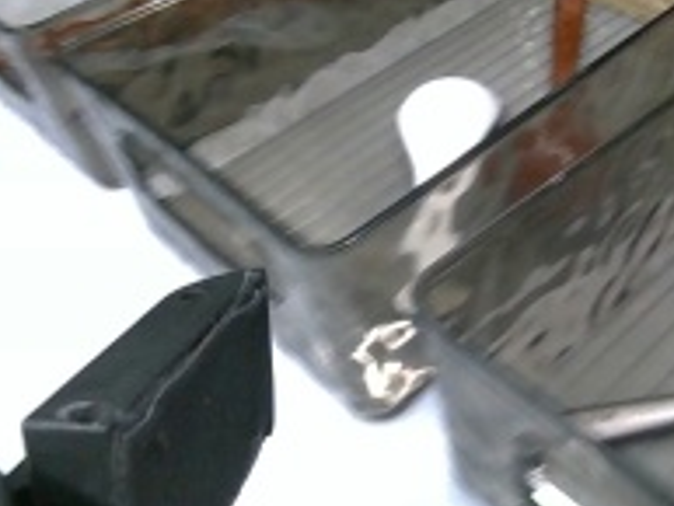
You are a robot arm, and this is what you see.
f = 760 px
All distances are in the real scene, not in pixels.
Question: Measure point (490, 141) to point (36, 357), straight line.
Answer: Around 181 mm.

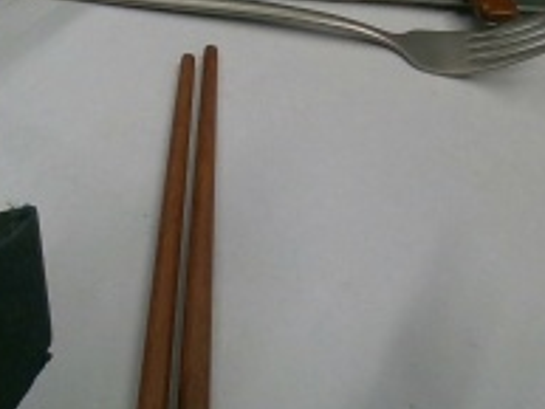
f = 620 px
Question: Measure point (453, 66) to point (461, 179), straight line.
Answer: Around 49 mm.

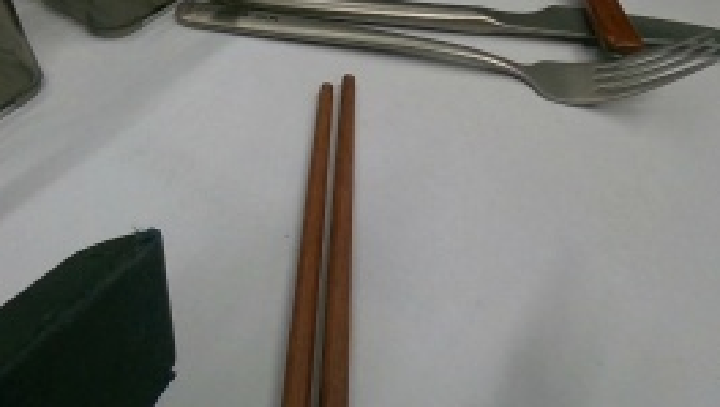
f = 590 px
Question: Measure point (124, 378) to point (625, 45), straight line.
Answer: Around 204 mm.

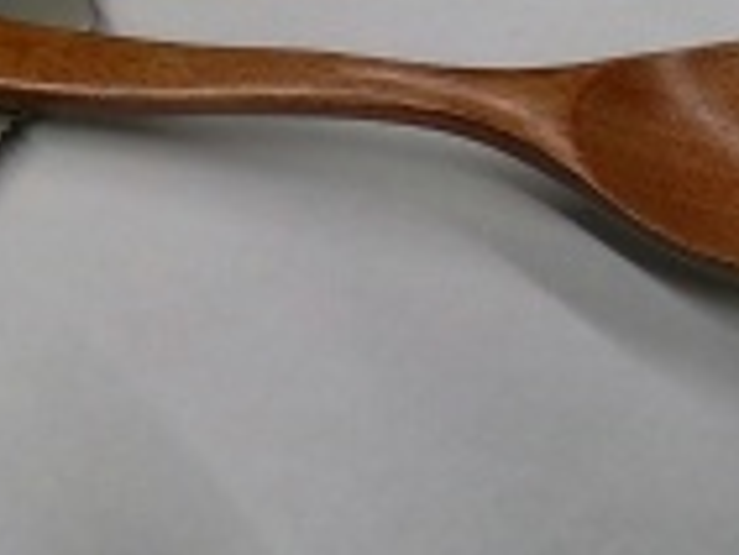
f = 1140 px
Question: Measure point (212, 222) to point (479, 505), straight line.
Answer: Around 58 mm.

